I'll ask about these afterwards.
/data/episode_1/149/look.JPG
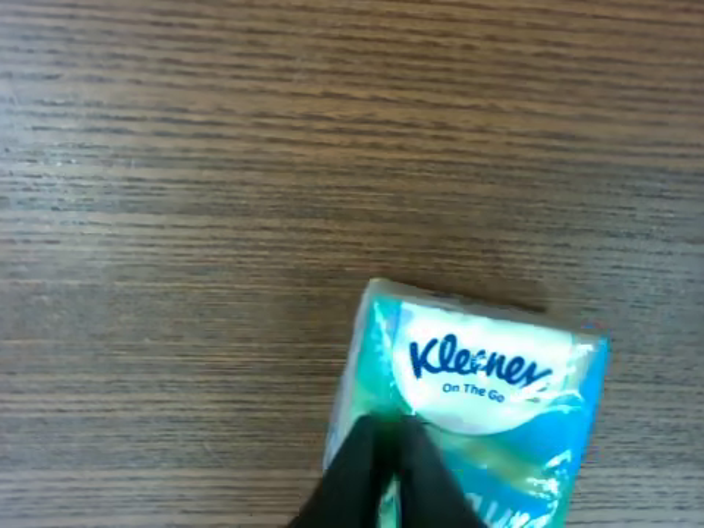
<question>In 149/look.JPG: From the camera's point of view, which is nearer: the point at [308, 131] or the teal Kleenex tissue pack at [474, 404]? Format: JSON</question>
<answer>{"value": "teal Kleenex tissue pack at [474, 404]"}</answer>
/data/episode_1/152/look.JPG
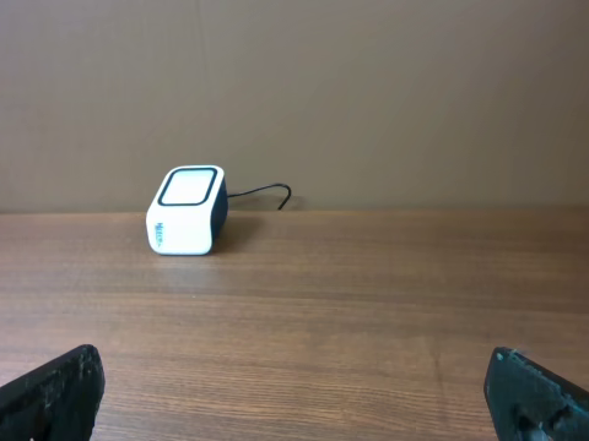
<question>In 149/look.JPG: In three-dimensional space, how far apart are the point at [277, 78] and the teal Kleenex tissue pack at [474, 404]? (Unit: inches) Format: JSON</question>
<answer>{"value_in": 3.4}</answer>
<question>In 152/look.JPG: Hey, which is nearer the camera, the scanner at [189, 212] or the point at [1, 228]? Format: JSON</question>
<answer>{"value": "scanner at [189, 212]"}</answer>
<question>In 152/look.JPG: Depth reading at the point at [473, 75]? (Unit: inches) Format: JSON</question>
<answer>{"value_in": 21.0}</answer>
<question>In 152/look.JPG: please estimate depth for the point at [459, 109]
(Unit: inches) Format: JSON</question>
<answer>{"value_in": 21.9}</answer>
